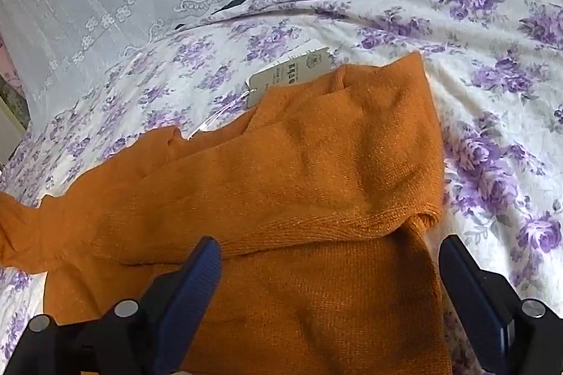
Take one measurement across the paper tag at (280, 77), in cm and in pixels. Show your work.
Real size ≈ 8.5 cm
Edges: (248, 92), (329, 56)
Apparent size = √((329 - 248)² + (92 - 56)²) = 89 px
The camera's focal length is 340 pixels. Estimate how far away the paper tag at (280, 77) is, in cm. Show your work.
Depth = focal length × real size / apparent size = 340 × 8.5 / 89 = 32.5 cm
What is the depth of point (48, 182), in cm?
35.6
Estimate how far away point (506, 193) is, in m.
0.133
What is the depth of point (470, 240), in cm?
12.5
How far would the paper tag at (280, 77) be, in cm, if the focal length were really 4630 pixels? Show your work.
Depth = focal length × real size / apparent size = 4630 × 8.5 / 89 = 442.2 cm
